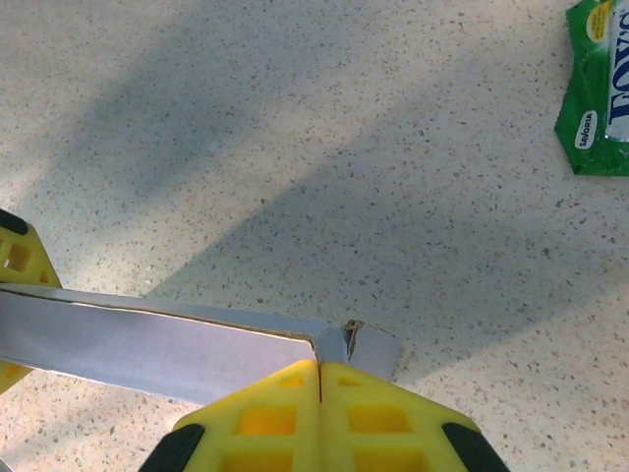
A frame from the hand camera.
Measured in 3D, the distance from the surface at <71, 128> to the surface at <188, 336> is 356 mm.
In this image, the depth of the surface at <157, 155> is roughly 331 mm.
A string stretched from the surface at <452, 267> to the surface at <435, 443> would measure 192 mm.
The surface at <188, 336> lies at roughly 115 mm from the camera.
